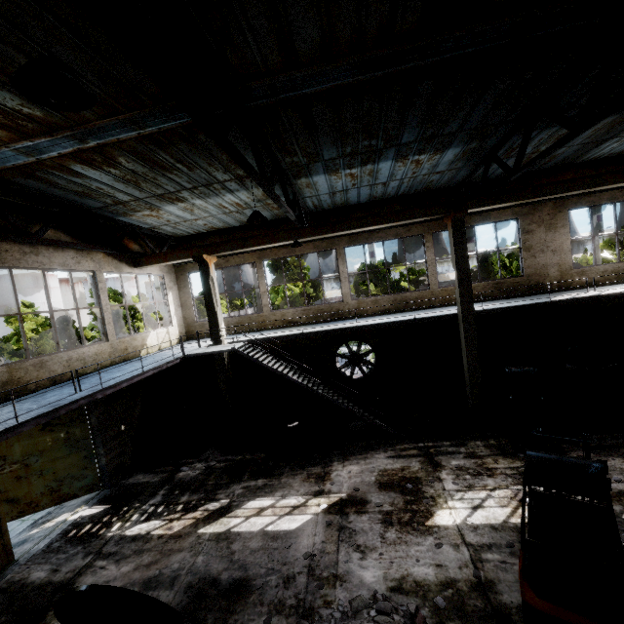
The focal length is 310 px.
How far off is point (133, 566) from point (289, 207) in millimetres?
10435

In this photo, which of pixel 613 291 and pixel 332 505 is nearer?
pixel 332 505

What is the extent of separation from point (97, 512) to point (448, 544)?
9967 millimetres

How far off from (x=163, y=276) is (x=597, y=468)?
16.4 meters

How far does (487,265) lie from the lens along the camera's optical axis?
95.4 feet

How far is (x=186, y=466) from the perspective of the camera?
37.9 feet

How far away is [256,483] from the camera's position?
9.86 m

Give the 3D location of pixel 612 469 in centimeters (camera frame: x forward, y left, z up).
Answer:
(814, -785, -411)

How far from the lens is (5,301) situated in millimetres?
57156

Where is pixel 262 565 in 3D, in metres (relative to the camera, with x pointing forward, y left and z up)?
(6.78, 1.07, -5.52)

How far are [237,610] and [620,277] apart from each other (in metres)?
18.1

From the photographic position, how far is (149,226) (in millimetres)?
13711

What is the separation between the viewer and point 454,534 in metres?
6.86

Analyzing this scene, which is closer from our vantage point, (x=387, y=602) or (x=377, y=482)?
(x=387, y=602)

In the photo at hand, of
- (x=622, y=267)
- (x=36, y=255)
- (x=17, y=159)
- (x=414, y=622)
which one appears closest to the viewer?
(x=414, y=622)

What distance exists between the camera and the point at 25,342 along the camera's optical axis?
8.76 metres

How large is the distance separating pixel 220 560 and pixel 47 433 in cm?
737

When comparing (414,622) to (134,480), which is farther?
(134,480)

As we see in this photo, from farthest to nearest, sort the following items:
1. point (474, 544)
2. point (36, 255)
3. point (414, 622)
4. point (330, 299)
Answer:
1. point (330, 299)
2. point (36, 255)
3. point (474, 544)
4. point (414, 622)

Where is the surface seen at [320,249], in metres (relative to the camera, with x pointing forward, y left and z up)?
(15.22, -0.40, 3.07)

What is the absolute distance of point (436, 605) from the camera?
545 cm

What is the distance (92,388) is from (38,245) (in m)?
4.89

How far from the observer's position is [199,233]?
16.0 meters
